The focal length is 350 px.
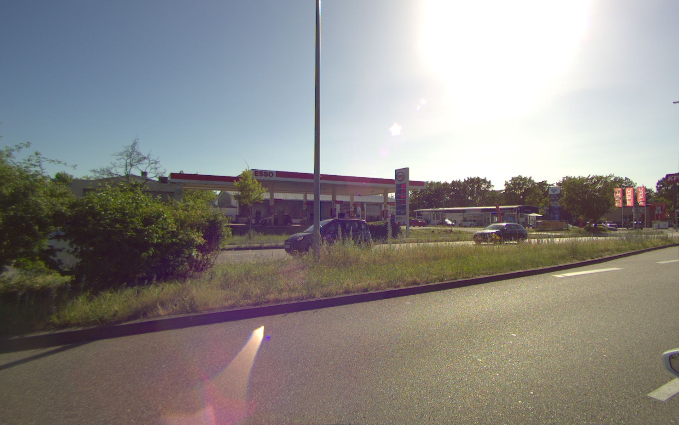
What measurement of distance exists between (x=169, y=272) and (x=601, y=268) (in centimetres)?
1087

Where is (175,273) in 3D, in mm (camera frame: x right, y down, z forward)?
(-3087, 1044, 6448)

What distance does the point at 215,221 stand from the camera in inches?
288

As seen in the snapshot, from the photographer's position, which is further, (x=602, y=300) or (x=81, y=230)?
(x=602, y=300)

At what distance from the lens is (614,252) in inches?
536

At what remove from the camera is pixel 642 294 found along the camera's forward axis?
671 cm

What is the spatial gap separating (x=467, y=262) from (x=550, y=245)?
536cm

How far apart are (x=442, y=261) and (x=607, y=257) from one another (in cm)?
831

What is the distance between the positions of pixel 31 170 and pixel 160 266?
2.26 m

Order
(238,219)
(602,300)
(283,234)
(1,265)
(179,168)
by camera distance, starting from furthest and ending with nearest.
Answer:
(238,219)
(179,168)
(283,234)
(602,300)
(1,265)

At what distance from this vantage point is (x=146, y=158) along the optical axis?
883 inches

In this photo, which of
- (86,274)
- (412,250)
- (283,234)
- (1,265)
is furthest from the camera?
(283,234)

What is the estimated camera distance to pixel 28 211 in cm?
484

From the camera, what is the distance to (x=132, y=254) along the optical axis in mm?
5629

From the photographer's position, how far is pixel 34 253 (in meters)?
5.81

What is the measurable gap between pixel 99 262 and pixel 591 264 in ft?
40.7

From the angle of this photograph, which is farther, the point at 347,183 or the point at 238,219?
the point at 238,219

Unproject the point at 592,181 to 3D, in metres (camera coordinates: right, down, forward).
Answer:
(37.06, -4.82, 51.56)

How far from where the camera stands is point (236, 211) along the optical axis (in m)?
56.7

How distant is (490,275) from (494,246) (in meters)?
4.22

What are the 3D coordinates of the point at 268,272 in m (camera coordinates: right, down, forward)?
(-1.44, 1.09, 6.85)

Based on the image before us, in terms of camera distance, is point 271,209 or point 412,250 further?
point 271,209

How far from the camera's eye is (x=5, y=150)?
5.04m
